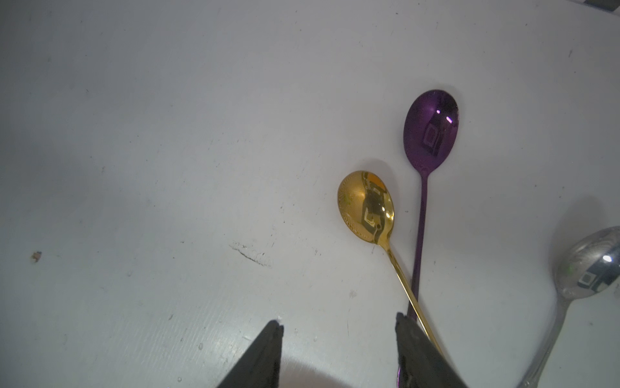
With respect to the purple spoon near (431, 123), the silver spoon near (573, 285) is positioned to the right in the frame.
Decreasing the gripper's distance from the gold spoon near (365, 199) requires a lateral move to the right.
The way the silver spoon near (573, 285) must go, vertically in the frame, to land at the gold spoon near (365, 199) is up.
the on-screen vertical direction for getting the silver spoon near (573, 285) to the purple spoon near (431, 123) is up
